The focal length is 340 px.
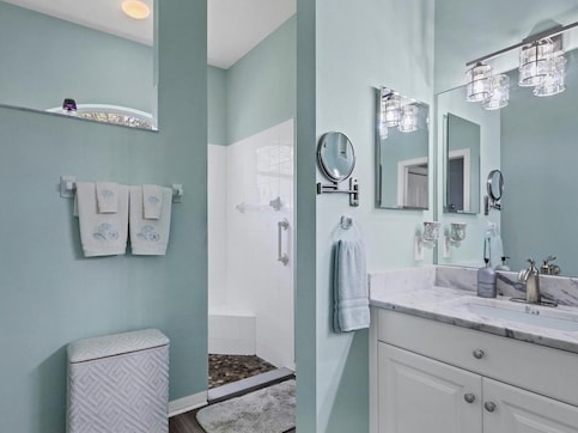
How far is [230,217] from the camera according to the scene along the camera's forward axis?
3746 mm

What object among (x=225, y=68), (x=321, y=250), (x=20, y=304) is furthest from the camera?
(x=225, y=68)

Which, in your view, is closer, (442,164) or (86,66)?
(442,164)

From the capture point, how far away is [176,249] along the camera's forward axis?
87.6 inches

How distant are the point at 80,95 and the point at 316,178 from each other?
8.81 ft

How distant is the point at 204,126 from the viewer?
7.77 ft

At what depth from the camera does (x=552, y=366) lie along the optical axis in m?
1.05

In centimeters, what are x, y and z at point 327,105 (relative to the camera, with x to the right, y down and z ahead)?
(16, -47, 147)

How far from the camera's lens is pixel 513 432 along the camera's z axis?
3.64 feet

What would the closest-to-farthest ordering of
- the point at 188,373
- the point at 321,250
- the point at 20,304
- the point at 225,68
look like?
the point at 321,250, the point at 20,304, the point at 188,373, the point at 225,68

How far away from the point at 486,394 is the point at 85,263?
2005 mm

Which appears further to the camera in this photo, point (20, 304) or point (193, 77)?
point (193, 77)

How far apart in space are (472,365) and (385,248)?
0.62 meters

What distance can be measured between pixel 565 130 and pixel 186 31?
223 cm

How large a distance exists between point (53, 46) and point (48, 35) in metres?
0.09

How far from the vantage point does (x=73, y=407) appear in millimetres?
1583

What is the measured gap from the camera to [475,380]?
3.95 feet

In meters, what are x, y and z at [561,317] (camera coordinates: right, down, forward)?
(1.07, 0.40, 1.39)

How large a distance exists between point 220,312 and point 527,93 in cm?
293

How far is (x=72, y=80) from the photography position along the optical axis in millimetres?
2953

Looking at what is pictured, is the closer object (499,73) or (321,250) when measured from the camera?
(321,250)

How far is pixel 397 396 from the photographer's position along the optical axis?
1.44 metres

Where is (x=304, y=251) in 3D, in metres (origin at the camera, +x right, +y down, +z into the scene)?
(0.06, 0.15, 1.46)
